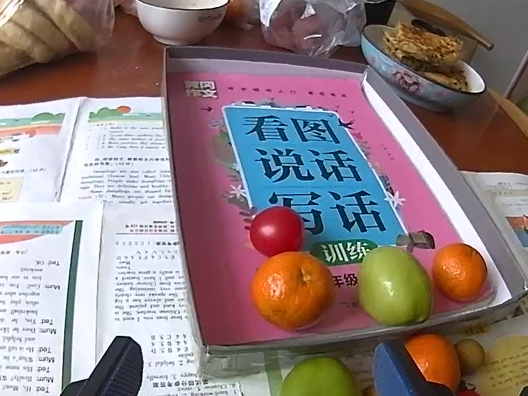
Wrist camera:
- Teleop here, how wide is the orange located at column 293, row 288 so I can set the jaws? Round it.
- 4 centimeters
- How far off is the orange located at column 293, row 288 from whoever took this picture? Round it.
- 19 centimeters
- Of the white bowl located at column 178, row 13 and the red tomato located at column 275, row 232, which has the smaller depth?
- the red tomato
